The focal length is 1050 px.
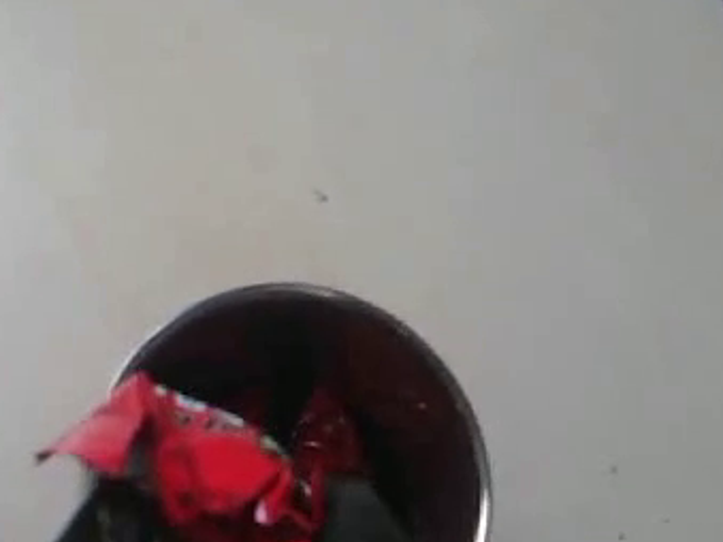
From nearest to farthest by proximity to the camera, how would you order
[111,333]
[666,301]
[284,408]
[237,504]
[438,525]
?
[237,504] < [438,525] < [284,408] < [111,333] < [666,301]

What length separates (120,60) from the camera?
276 millimetres

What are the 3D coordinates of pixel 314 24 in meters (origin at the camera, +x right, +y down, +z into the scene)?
(-0.013, -0.068, 0.292)

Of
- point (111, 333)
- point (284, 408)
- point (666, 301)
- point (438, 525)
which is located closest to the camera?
point (438, 525)

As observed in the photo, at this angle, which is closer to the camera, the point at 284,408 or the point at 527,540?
the point at 284,408

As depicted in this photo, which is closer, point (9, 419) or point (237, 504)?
point (237, 504)

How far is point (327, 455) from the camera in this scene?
21.7 centimetres

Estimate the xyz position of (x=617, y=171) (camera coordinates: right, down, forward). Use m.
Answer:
(0.068, -0.027, 0.293)

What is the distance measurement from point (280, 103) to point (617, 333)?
0.345 ft

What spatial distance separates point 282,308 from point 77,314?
0.083 metres

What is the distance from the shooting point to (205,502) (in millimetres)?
110

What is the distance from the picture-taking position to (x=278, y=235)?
0.877ft

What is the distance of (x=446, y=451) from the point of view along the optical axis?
0.622ft

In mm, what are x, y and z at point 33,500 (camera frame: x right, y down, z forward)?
(-74, 52, 231)

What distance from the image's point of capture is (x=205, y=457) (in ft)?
0.368

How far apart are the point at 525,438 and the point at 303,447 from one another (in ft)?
0.221

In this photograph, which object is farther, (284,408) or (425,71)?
(425,71)

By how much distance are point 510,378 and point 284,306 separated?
0.096 meters

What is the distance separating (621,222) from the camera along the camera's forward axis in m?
0.288

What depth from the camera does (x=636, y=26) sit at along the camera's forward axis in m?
0.311

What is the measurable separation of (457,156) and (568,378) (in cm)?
6.5

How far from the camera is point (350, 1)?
0.974ft
